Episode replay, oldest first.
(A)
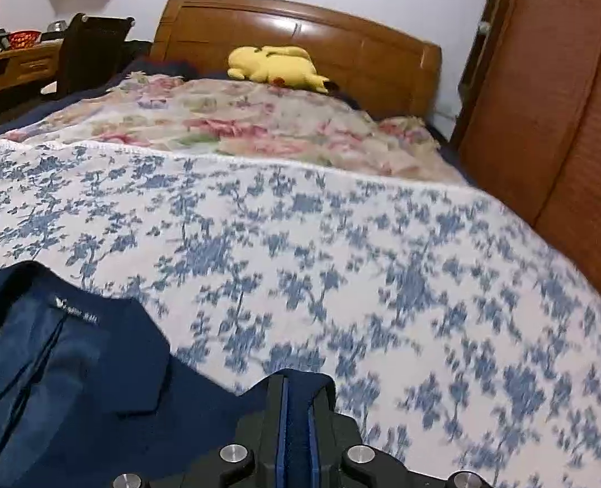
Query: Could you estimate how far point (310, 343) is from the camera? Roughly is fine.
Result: ~26 cm
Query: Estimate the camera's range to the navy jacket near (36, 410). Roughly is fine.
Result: ~15 cm
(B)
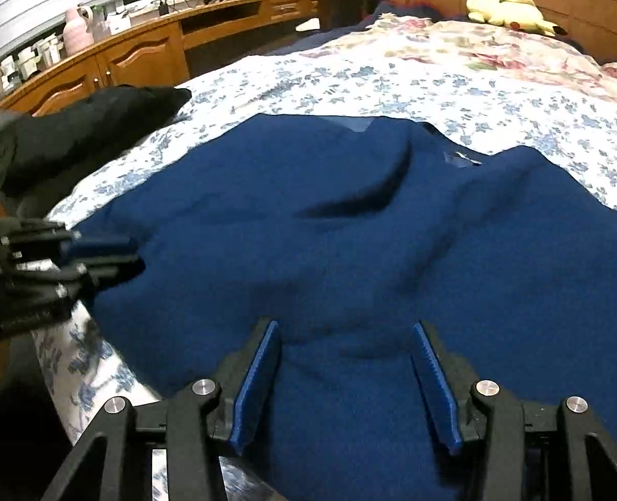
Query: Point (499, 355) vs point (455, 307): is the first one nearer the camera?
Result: yes
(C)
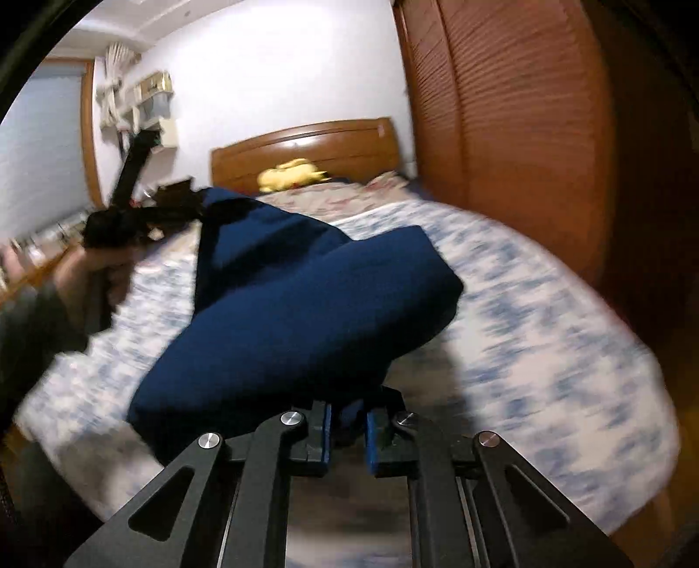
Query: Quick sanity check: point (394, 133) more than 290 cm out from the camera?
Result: no
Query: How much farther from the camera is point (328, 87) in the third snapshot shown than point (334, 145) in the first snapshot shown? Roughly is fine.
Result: 72 cm
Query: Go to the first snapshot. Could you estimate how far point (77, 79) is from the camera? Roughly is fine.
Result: ~101 cm
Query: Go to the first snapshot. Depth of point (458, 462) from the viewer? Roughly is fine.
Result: ~19 cm
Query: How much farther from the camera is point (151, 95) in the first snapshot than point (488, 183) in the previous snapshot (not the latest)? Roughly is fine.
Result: 87 cm
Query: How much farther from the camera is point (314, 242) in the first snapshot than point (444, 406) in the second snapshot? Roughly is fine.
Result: 33 cm
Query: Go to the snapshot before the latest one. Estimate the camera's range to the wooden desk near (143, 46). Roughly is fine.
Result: ~90 cm
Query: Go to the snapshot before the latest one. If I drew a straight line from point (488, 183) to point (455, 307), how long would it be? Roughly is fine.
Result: ~11 cm
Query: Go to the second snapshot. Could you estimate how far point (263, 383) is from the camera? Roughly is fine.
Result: ~9 cm
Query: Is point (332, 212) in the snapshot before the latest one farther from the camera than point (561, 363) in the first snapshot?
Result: no
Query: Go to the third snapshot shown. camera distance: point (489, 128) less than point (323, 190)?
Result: yes
